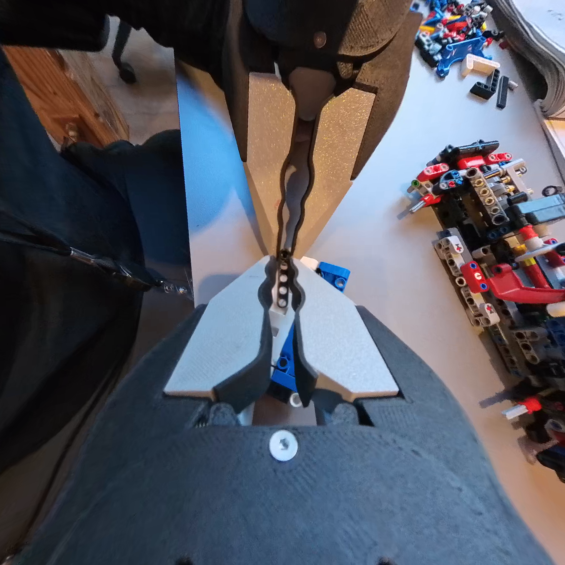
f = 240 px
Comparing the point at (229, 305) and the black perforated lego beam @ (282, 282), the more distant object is the black perforated lego beam @ (282, 282).
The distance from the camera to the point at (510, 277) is 0.173 m.
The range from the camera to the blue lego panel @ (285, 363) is 0.147 m.
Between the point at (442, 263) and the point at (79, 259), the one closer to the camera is the point at (79, 259).
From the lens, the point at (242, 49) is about 0.115 m away.
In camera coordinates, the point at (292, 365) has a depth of 0.146 m.
